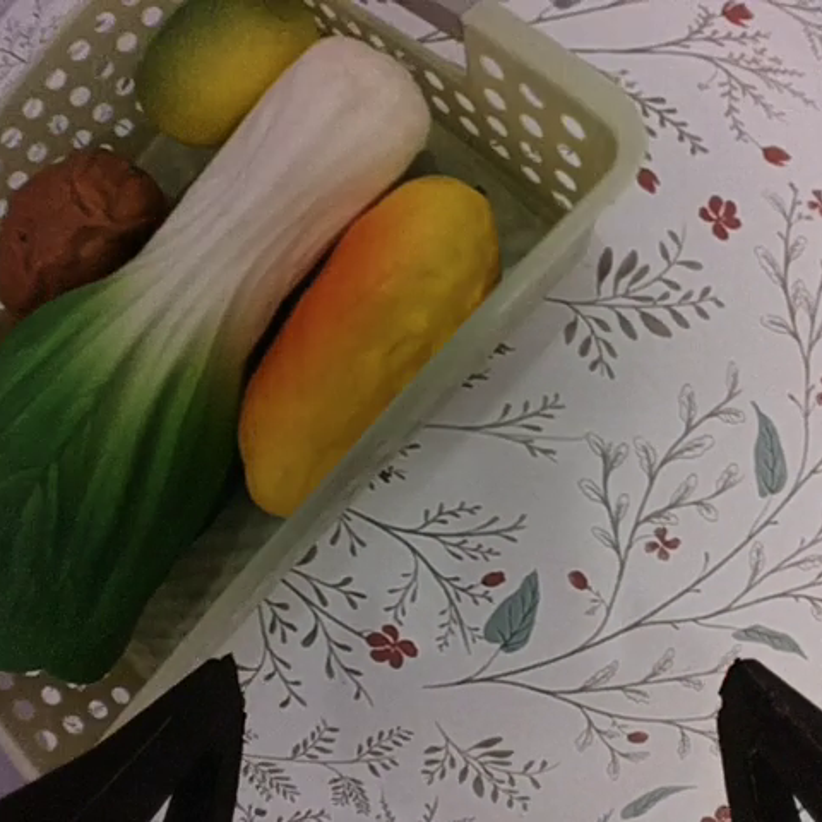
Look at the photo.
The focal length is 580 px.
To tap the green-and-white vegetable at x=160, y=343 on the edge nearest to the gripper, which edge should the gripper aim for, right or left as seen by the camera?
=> right
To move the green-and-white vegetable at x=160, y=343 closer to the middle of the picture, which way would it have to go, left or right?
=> right
